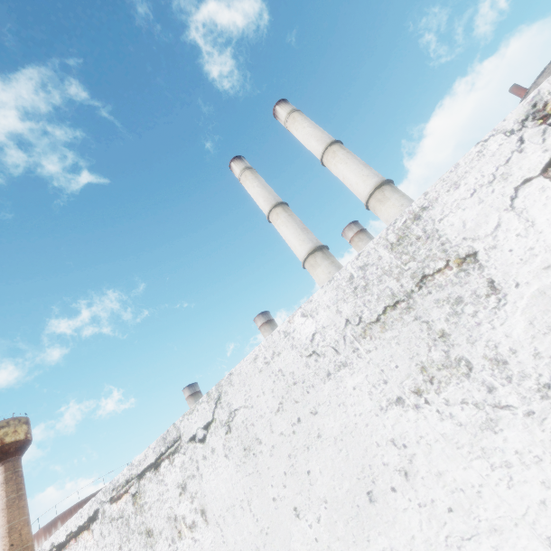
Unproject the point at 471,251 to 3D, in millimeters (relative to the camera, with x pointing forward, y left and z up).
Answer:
(1538, -1051, 127)

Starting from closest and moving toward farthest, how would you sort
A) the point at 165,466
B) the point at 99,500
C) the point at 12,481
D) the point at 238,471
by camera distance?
the point at 238,471 < the point at 165,466 < the point at 99,500 < the point at 12,481

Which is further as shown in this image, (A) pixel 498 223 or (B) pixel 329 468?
(B) pixel 329 468

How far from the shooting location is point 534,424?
50.8 inches

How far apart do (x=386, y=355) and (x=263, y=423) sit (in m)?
1.00

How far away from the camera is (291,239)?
25.0 metres

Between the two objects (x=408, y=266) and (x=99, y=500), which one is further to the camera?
(x=99, y=500)

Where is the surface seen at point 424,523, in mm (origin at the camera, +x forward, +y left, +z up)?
(1439, -761, -1264)

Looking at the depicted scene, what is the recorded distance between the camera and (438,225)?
1.65 meters

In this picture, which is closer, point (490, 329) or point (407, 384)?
point (490, 329)

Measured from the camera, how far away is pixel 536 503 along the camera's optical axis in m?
1.24

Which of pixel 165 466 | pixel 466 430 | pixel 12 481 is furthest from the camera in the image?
pixel 12 481

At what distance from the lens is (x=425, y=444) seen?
1.50m

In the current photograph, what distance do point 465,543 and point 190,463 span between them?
1.89 metres

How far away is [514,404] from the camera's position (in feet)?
4.39

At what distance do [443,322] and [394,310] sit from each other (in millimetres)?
262

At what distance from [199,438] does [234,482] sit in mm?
440

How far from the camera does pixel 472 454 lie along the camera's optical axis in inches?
54.6

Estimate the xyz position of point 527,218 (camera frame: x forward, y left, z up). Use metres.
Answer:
(1.44, -1.26, 0.29)

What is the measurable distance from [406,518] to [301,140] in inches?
1147

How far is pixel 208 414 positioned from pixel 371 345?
144cm

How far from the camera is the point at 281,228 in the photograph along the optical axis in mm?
25896

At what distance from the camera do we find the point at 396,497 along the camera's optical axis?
1.53 metres
